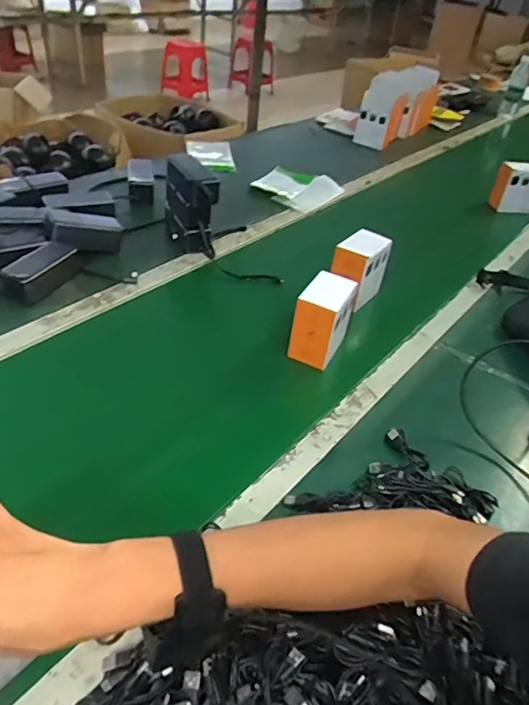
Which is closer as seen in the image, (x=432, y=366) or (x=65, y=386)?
(x=432, y=366)

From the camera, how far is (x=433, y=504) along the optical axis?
0.629m

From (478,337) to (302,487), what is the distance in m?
0.458

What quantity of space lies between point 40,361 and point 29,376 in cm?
3.6

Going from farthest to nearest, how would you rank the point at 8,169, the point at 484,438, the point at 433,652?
the point at 8,169 → the point at 484,438 → the point at 433,652

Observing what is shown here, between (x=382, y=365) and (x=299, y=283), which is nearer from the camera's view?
(x=382, y=365)

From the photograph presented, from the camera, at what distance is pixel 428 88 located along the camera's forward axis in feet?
5.709

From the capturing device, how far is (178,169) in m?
1.014

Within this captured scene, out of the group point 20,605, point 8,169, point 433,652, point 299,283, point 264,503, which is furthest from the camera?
point 8,169

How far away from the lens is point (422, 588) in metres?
0.411

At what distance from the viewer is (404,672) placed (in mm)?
433

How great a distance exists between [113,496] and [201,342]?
14.79 inches

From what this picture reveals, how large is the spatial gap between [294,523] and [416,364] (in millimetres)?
501

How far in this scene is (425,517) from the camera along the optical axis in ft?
1.423

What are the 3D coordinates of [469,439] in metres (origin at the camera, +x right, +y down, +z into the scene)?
(0.278, 0.118, 0.741)

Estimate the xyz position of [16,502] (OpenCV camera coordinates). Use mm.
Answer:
(-484, 293, 1065)

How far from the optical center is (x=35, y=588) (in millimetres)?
361

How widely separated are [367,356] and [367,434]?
32.0 centimetres

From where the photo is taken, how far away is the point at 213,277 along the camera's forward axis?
1.023 metres

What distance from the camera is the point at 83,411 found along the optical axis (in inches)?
42.20

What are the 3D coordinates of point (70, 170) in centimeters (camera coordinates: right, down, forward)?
(-71.4, -67.0, 201.3)

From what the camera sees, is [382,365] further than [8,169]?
No

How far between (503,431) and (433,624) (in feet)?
1.186
